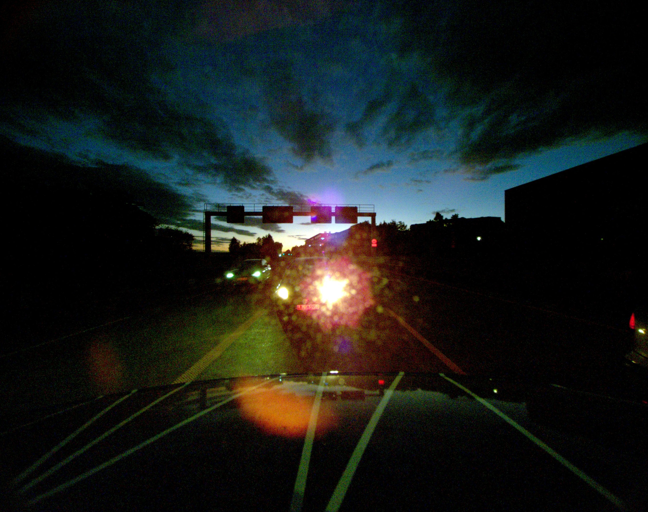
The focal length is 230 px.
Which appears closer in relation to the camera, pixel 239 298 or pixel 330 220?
pixel 239 298

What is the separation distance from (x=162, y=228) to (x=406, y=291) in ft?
84.7

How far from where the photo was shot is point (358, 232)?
255ft

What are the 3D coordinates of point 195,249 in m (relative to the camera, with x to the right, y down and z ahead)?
(-16.11, -1.10, 28.32)

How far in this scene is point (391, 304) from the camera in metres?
7.37

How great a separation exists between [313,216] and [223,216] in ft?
38.0

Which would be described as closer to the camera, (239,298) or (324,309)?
(324,309)

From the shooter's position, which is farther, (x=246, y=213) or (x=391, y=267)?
(x=246, y=213)

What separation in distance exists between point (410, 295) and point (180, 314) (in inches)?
309

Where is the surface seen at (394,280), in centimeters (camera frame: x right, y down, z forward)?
(396, 128, 1303)

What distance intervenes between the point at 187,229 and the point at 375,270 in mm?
21984

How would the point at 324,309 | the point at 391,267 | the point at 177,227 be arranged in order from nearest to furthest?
the point at 324,309, the point at 391,267, the point at 177,227

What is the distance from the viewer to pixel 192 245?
1155 inches

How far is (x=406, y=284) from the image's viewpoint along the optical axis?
11.5 meters

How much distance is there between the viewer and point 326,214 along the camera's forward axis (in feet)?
96.5

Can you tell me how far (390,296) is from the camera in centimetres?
870

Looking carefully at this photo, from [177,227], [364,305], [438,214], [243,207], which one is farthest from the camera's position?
[438,214]

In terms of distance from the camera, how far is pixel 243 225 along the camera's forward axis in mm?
30030

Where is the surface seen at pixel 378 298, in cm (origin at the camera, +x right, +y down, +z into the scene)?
(194, 146, 832)

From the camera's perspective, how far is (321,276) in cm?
685

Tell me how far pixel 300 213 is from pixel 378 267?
12.1 m

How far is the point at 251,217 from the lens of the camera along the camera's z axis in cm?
2922

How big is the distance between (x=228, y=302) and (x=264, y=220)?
22.7 m
